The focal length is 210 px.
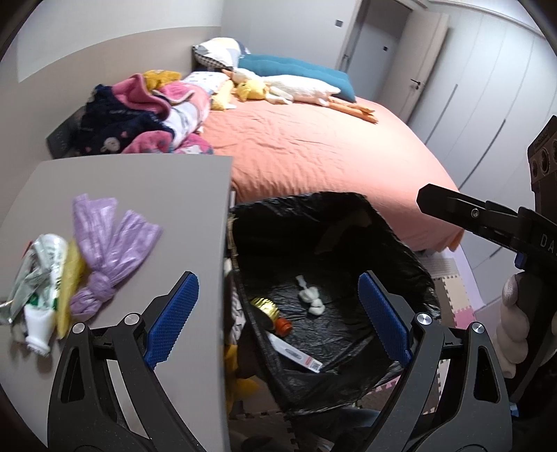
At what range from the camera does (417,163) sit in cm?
113.3

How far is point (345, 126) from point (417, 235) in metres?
0.788

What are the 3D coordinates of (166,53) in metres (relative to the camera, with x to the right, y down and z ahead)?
(-0.610, -0.914, 0.770)

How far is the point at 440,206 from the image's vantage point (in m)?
0.101

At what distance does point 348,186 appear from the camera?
33.41 inches

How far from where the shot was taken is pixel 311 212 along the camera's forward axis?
0.464 meters

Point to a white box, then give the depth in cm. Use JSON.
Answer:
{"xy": [296, 355], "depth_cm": 40.0}

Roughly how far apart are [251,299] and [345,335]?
0.248 m

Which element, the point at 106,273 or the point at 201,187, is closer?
the point at 106,273

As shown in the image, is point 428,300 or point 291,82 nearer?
point 428,300

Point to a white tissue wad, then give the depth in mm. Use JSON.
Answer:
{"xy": [312, 296], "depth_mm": 499}

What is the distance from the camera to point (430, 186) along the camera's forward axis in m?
0.105

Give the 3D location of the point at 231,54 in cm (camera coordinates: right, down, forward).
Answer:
(-37.8, -133.6, 130.2)

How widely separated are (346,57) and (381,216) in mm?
3994

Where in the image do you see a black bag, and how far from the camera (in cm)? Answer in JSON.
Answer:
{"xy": [400, 250], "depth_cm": 39.6}

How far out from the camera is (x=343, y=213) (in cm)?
49.7

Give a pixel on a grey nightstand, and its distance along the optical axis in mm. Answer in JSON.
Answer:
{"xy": [139, 195], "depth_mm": 253}

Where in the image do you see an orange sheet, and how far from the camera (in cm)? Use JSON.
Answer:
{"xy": [313, 150], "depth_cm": 95.3}

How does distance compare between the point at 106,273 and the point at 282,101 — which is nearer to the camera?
the point at 106,273

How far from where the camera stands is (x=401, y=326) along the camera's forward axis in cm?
6.6

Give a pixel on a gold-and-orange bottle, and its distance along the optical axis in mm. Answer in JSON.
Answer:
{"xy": [270, 313], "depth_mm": 411}

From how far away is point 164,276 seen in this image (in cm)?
19.7

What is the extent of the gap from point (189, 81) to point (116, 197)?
1224 mm
